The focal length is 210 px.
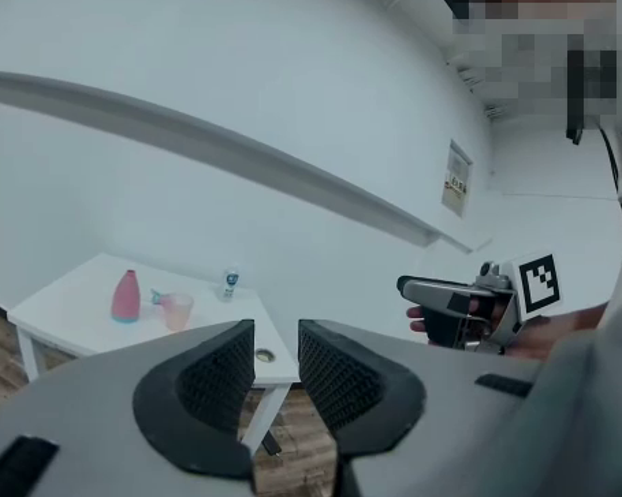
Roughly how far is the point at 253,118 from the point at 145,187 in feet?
2.08

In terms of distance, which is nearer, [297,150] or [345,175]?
[297,150]

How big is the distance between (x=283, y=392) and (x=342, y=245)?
93.3cm

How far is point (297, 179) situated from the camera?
112.5 cm

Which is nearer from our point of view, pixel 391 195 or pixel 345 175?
pixel 345 175

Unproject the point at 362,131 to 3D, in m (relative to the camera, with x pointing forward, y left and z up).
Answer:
(1.092, -0.324, 0.673)

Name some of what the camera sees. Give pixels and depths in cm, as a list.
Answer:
- container (127,298): 43.9 cm
- cup (177,310): 51.6 cm

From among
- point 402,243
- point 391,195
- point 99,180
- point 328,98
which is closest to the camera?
point 99,180

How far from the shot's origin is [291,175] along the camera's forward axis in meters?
1.10

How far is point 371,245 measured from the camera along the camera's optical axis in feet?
4.80

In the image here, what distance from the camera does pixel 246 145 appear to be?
0.94 metres

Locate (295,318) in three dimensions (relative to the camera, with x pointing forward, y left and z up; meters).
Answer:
(1.302, 0.089, -0.451)

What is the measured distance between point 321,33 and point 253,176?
0.99 m

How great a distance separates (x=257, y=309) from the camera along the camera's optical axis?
3.041 ft

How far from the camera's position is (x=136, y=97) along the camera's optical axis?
540 mm

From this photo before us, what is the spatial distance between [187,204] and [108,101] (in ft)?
2.32

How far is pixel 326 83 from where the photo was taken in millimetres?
931

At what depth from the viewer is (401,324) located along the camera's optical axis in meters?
1.82
